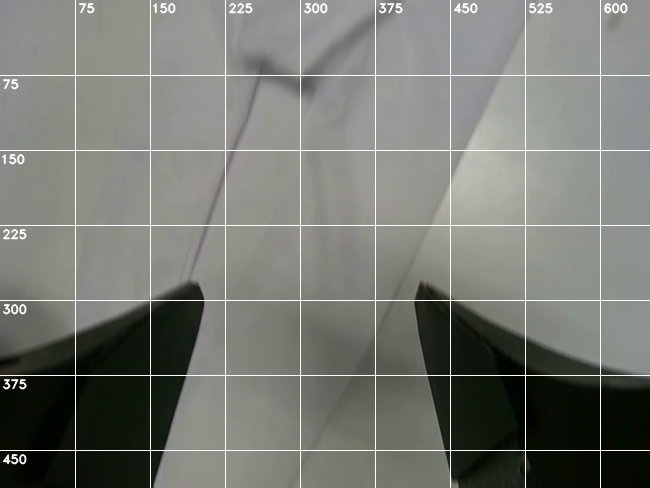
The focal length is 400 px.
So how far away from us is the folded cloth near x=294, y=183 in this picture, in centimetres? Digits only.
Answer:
26.7
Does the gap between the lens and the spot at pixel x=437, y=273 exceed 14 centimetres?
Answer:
yes
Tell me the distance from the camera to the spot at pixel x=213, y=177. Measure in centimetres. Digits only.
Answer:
28.2
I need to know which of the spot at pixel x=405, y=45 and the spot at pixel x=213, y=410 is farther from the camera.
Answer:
spot at pixel x=213, y=410
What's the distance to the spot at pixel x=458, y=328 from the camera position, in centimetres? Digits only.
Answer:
10.4
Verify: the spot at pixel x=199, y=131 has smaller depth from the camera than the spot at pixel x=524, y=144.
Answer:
no
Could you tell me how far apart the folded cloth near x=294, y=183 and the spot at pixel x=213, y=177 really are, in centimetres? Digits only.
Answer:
6.0
